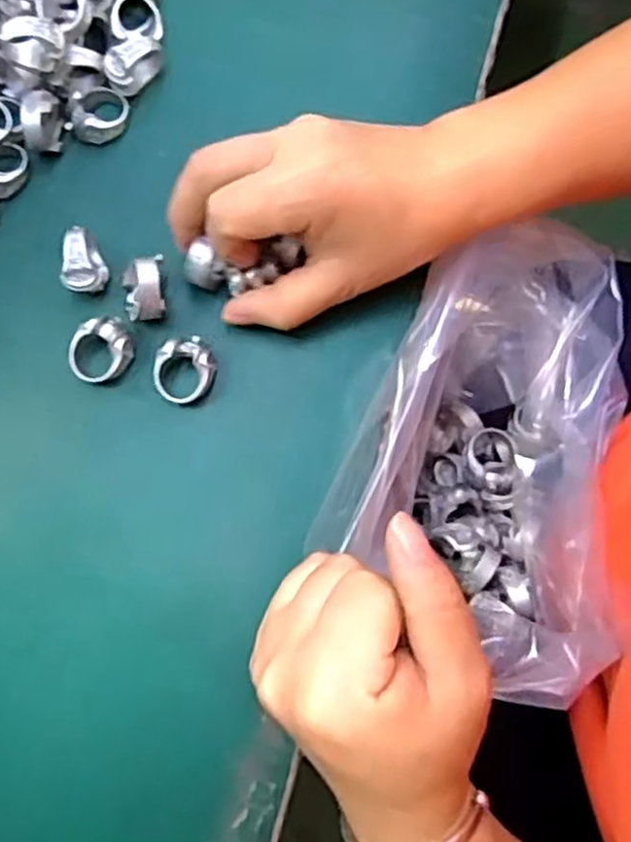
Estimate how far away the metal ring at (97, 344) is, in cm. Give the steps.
Opposite edges: (102, 316), (102, 385)
True size: about 3.0 cm
Size in pixels = 385 - 316 = 69 px
Focal length: about 750 px
Depth = focal length * true size / size in pixels = 750 * 3.0 / 69 = 32.6 cm
